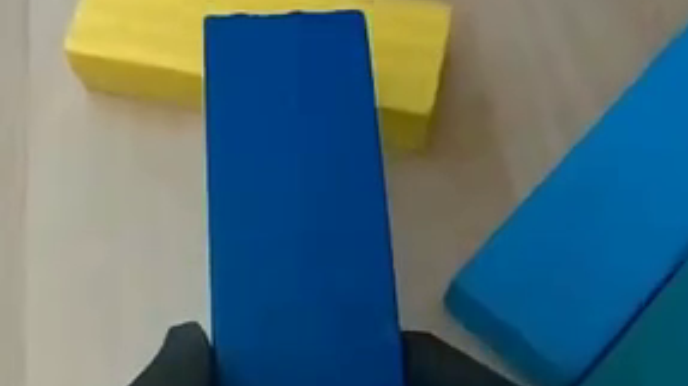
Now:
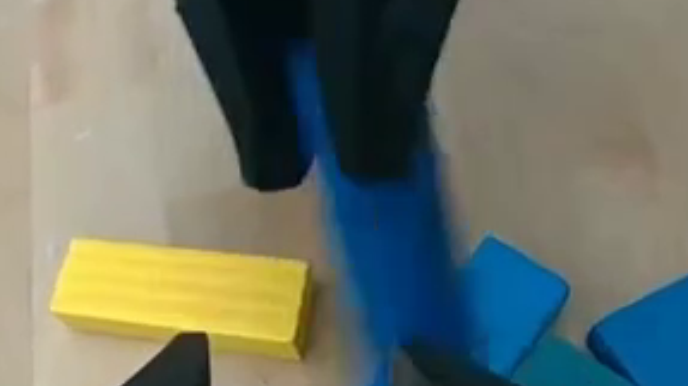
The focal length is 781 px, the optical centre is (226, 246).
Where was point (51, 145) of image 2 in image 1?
out of view
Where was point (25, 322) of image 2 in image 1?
[18, 74]
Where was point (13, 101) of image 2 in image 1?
out of view
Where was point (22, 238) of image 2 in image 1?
out of view
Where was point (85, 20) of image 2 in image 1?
out of view
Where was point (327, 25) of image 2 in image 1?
moved
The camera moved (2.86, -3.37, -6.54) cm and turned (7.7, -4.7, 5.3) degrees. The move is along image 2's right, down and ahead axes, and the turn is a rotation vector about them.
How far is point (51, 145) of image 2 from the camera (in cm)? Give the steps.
Match in image 1: out of view, so can't triangulate
Depth by eye ≈ 26.7 cm
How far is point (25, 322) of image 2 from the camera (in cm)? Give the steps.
Match in image 1: (18, 74)
Lens distortion: small
Corrected for the turn = (18, 74) rotated by (-7.7, 4.7, -5.3) degrees = (79, 200)
Parallax in y = 200 − 322 = -122 px
Pixels from centre = 200 − 246 = -46 px
Depth = (focal length × move down − pixels from centre × move ahead) / parallax = (781 × (-3.37) − (-46) × (-6.54)) / (-122) = (-2631.97 − 300.84) / (-122) = -2932.81 / (-122) = 24.0 cm
